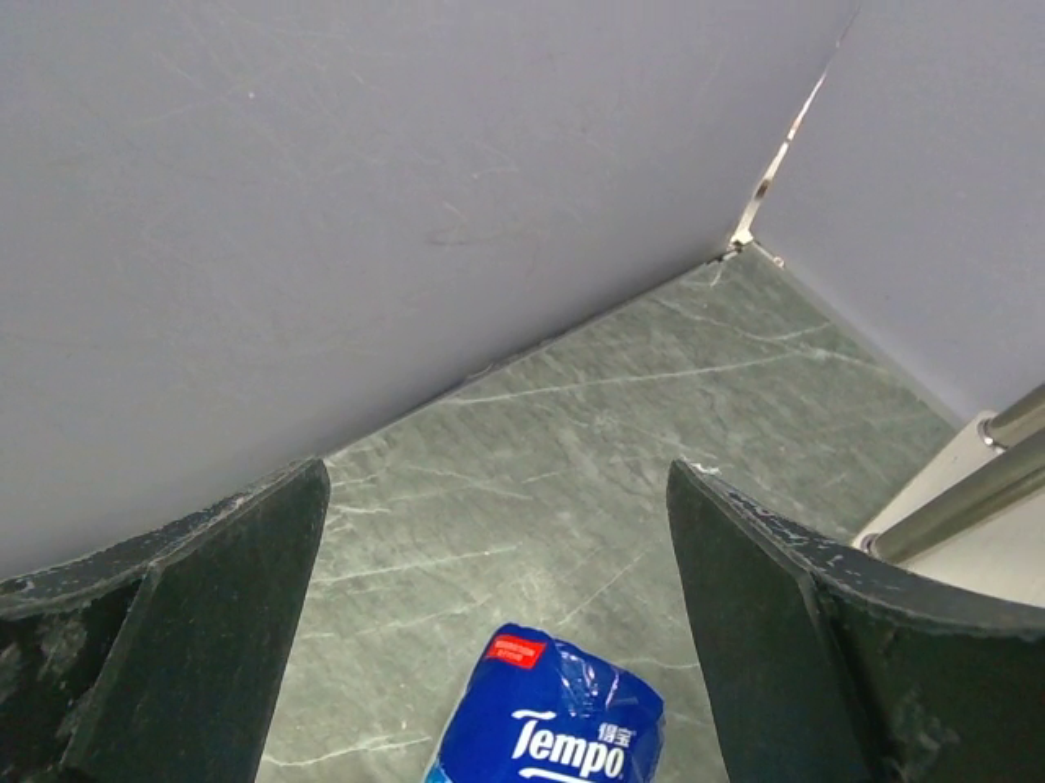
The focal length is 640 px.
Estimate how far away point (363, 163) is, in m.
0.324
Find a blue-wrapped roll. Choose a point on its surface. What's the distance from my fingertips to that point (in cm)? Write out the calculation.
Where the fingertips would meet: at (526, 476), depth ≈ 14.9 cm
Blue-wrapped roll: at (547, 718), depth ≈ 29.5 cm
Forward = object depth - fingertip depth = 29.5 - 14.9 = 14.6 cm
Right of the fingertips ≈ 1.1 cm
Down from the fingertips ≈ 13.1 cm
Straight-line distance = sqrt(forward^2 + right^2 + down^2) = sqrt(14.6^2 + 1.1^2 + 13.1^2) = 19.6 cm
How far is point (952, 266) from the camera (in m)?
0.536
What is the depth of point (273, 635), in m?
0.115
